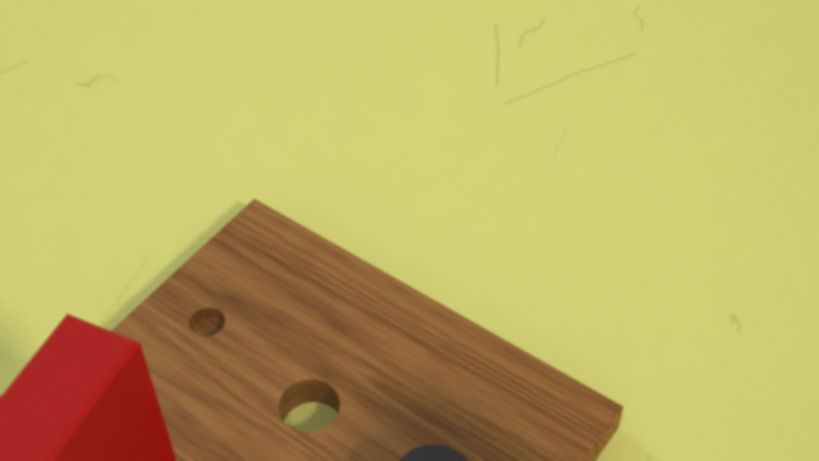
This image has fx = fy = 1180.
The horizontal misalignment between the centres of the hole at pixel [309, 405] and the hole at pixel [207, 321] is 0.033 m.
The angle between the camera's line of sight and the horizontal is 49 deg.
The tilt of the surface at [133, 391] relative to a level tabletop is 90 deg.
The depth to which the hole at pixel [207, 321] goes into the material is 0.004 m.
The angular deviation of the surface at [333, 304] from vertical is 90 deg.
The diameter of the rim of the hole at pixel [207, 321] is 0.008 m.
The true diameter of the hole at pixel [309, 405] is 0.013 m.
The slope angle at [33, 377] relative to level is 0 deg.
